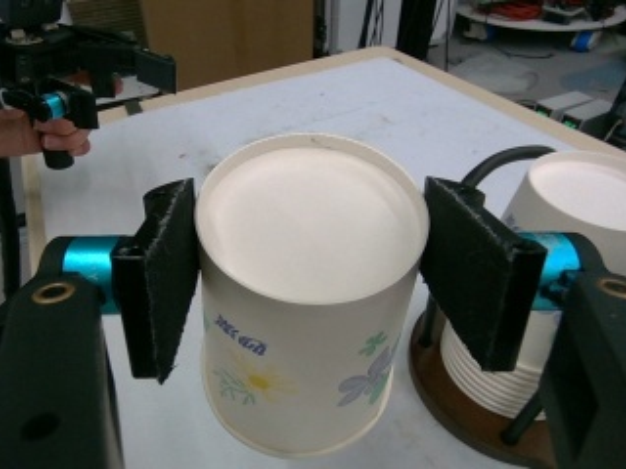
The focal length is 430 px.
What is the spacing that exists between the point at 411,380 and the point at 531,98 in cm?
226.5

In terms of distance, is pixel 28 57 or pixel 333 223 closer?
pixel 333 223

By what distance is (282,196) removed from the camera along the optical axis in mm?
94

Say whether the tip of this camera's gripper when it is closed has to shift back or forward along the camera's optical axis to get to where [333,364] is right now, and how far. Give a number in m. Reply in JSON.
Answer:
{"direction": "back", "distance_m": 0.019}

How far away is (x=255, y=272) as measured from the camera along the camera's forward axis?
8.3 cm

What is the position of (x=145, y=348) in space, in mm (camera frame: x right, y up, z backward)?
(-29, -20, -71)

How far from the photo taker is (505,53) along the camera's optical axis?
2.606 m

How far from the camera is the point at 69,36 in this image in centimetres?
29.8

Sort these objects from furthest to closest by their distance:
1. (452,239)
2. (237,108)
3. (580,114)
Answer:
(580,114) → (237,108) → (452,239)

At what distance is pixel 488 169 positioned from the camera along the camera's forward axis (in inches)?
7.71

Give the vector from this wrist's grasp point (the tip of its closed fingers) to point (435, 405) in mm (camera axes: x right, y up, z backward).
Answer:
(67, -87, -125)

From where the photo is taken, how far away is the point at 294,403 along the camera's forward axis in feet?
0.339

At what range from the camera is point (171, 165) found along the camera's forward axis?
0.433 m

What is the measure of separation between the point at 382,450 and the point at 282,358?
166mm

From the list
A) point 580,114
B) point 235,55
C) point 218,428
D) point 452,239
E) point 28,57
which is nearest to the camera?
point 452,239

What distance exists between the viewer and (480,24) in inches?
107.45

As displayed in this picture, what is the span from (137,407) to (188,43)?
5.913 ft

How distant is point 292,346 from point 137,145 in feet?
1.441

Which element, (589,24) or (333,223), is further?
(589,24)

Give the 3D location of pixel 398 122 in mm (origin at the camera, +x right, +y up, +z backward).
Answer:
(97, 130, -503)

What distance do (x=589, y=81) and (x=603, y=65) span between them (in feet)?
0.865

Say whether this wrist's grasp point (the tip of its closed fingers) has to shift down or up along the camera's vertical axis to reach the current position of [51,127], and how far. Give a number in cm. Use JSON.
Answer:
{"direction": "up", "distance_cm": 9.1}

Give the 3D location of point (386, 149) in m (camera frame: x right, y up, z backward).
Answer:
(0.076, 0.089, -0.455)

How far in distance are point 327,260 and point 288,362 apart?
0.082ft

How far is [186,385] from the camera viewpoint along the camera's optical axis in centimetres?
25.0

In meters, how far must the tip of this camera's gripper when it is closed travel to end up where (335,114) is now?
0.433

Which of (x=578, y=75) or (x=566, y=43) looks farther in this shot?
(x=566, y=43)
